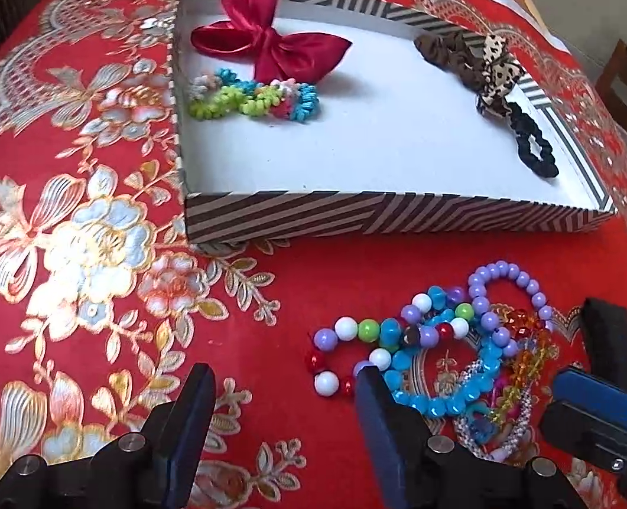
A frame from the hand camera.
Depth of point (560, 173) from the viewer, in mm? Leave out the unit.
283

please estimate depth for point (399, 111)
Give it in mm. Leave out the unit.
240

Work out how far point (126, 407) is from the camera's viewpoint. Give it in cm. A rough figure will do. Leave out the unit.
12

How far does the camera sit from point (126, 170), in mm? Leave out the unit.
163

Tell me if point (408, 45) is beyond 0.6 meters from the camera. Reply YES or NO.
NO

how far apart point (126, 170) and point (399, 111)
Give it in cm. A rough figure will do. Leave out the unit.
18

